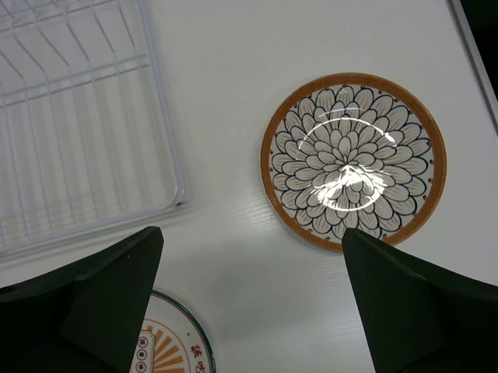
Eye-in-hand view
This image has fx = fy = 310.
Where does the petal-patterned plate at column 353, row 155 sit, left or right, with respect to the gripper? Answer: Measured against the claw, the petal-patterned plate at column 353, row 155 lies right.
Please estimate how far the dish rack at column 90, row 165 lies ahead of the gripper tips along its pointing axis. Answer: To be level with the dish rack, the gripper must still advance 0.200 meters.
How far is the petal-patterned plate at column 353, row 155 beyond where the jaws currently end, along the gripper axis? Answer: The approach-axis offset between the TCP and the petal-patterned plate at column 353, row 155 is 0.192 meters.
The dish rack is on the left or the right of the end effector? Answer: To center on the dish rack, the arm must translate left.
